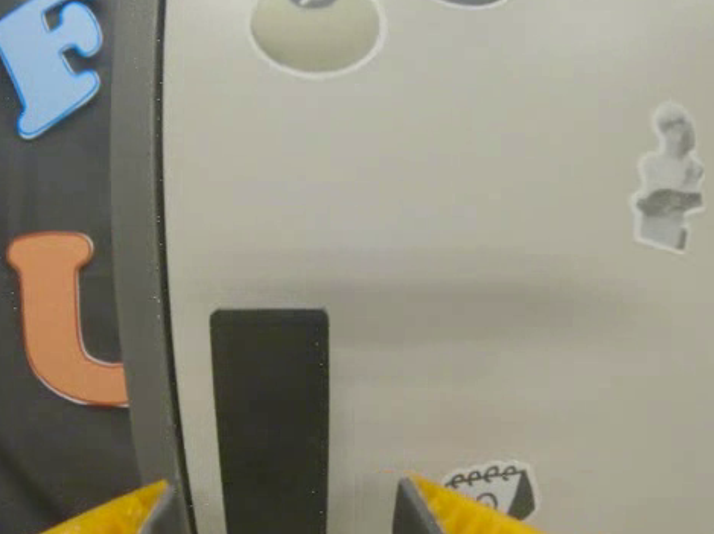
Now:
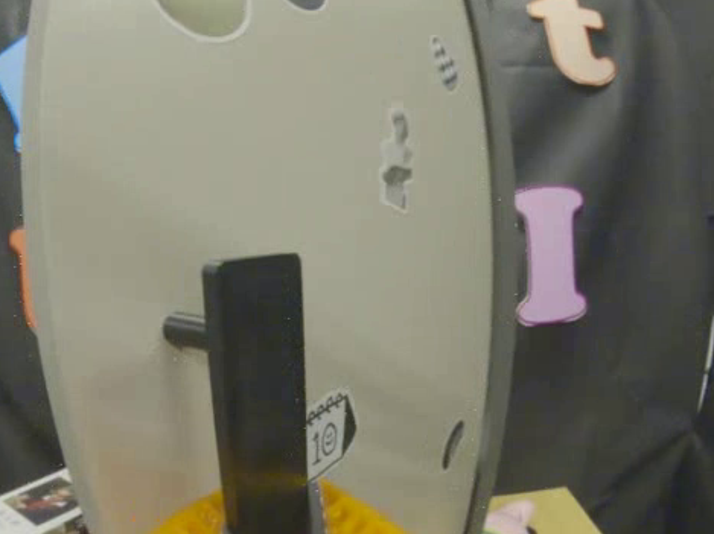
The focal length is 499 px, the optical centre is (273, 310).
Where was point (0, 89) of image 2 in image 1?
[4, 60]
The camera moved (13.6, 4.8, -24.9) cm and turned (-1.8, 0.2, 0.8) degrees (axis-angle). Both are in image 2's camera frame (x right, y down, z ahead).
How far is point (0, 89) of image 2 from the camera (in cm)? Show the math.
Same point in image 1: (4, 60)
Lens distortion: too large to triangulate
Depth by eye ≈ 94.5 cm
